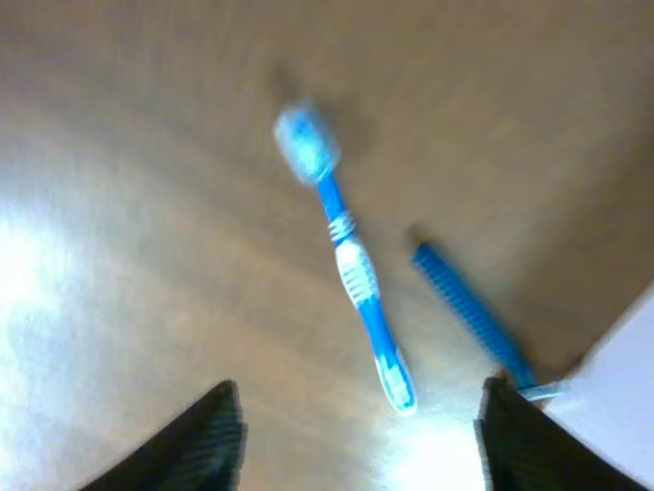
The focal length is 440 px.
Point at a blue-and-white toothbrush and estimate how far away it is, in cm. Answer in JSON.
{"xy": [307, 142], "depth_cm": 22.3}
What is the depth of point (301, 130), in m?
0.223
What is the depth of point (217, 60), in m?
0.226
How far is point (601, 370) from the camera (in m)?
0.243
